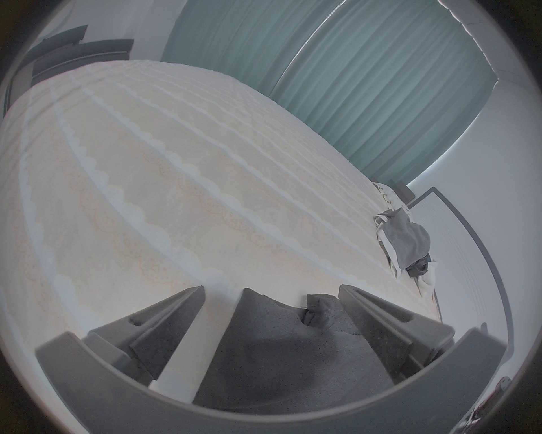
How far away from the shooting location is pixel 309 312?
4.41 inches

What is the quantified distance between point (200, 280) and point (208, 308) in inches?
0.82

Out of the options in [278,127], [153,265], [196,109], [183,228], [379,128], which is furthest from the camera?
[379,128]

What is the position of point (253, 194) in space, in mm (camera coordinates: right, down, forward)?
(-21, -29, 180)

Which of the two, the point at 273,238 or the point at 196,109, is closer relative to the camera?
the point at 273,238

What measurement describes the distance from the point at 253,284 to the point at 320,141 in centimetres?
91.4

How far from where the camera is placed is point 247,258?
126 mm

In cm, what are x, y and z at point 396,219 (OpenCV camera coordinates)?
(38.2, 0.6, 36.1)

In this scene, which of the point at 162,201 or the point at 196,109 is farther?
the point at 196,109

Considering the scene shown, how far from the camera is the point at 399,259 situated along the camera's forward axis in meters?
0.312

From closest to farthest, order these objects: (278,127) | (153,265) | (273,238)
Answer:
(153,265), (273,238), (278,127)

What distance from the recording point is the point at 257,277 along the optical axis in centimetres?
12.1

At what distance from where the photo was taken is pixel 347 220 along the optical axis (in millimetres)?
298

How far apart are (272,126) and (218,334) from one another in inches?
19.24

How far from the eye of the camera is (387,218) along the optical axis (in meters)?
0.413

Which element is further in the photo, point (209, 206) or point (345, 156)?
point (345, 156)

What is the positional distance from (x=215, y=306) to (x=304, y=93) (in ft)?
5.238

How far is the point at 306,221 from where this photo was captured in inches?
8.18

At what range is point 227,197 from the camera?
155mm

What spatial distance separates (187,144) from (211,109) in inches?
7.01

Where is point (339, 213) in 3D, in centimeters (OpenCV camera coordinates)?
(14.7, -0.9, 29.5)

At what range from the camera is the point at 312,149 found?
510mm

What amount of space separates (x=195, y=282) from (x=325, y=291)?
0.135 m
